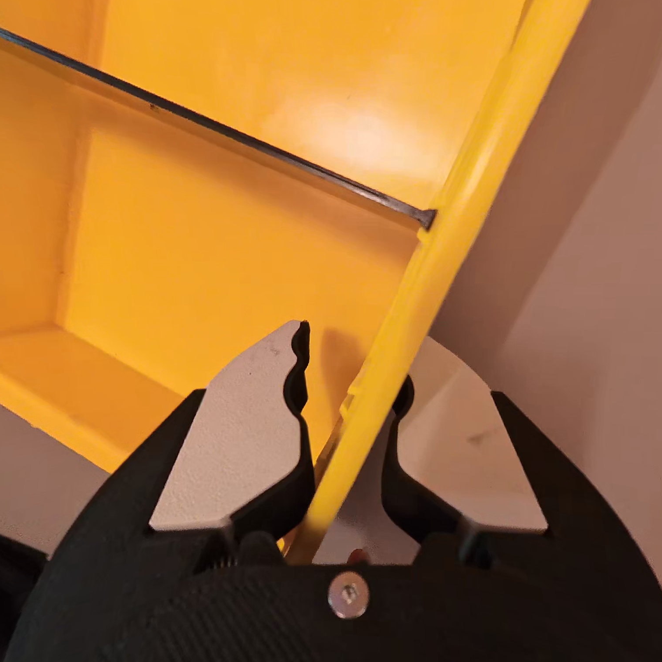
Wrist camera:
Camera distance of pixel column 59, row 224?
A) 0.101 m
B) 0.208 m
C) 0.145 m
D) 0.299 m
B
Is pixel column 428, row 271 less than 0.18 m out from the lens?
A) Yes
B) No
A
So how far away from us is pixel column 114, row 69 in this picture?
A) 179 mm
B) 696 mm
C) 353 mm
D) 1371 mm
A
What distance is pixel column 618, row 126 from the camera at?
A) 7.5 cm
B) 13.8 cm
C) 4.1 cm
B
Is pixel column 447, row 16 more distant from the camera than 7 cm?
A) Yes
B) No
A
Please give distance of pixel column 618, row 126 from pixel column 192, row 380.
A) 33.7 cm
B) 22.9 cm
B
